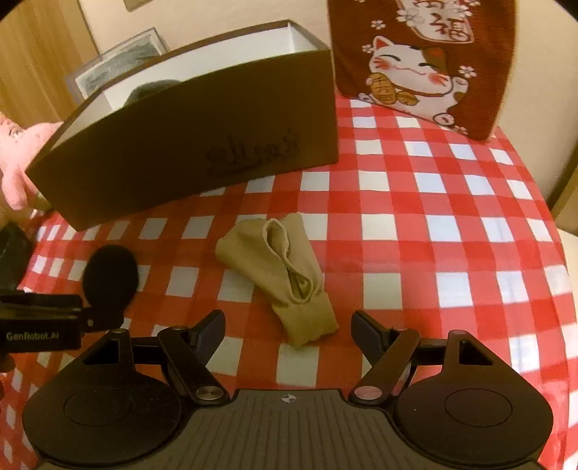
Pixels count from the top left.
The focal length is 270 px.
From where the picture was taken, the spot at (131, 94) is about 22.9 cm away.
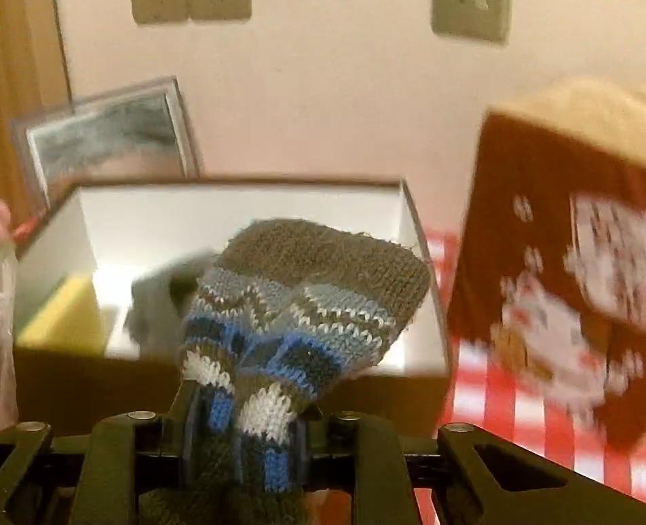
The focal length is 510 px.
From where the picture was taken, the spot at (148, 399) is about 30.8 cm away.
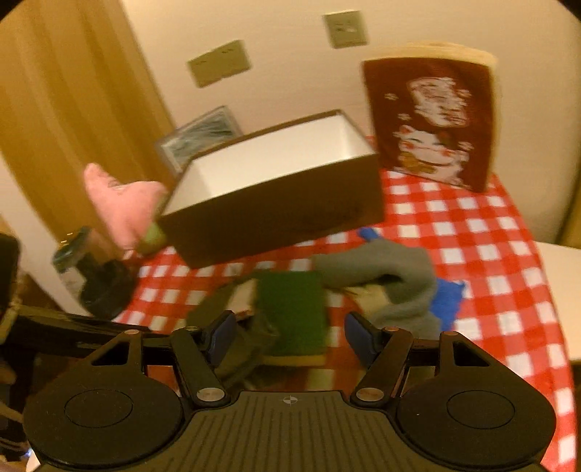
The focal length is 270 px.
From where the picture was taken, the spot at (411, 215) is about 39.0 cm away.
